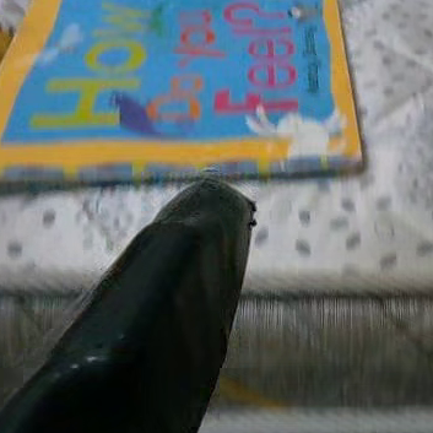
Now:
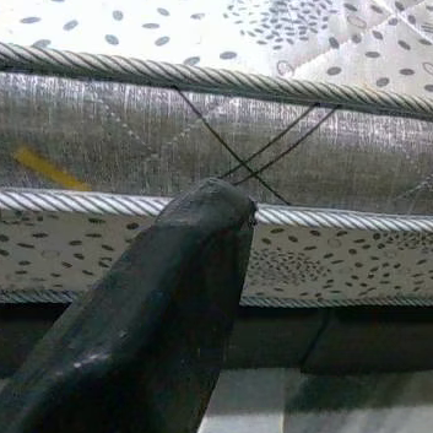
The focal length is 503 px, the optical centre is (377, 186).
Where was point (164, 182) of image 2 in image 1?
[365, 398]
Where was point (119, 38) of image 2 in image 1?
[311, 244]
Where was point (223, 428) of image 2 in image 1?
out of view
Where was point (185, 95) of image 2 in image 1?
[387, 307]
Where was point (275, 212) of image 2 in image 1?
out of view
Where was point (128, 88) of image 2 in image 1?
[326, 307]
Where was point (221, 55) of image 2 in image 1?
[417, 249]
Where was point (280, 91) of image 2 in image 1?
out of view
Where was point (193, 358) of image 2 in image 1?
on the gripper
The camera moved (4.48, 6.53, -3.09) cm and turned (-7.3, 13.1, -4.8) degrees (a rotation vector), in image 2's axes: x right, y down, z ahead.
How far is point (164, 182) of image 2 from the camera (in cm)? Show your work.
In image 1: (365, 398)
Lens distortion: small
Without the rotation = (365, 398) rotated by (7.3, -13.1, 4.8) degrees = (235, 325)
Disparity in y = 325 - 182 = 143 px
Pixels from centre = 325 - 186 = 139 px
Depth = (focal length * move down - pixels from centre * move ahead) / disparity = (503 * 6.53 - 139 * (-3.09)) / 143 = (3284.59 - (-429.51)) / 143 = 3714.1 / 143 = 26.0 cm
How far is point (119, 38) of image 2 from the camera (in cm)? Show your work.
In image 1: (311, 244)
Lens distortion: small
Without the rotation = (311, 244) rotated by (7.3, -13.1, 4.8) degrees = (187, 170)
Disparity in y = 170 - 38 = 132 px
Pixels from centre = 170 - 186 = -16 px
Depth = (focal length * move down - pixels from centre * move ahead) / disparity = (503 * 6.53 - (-16) * (-3.09)) / 132 = (3284.59 - 49.44) / 132 = 3235.15 / 132 = 24.5 cm
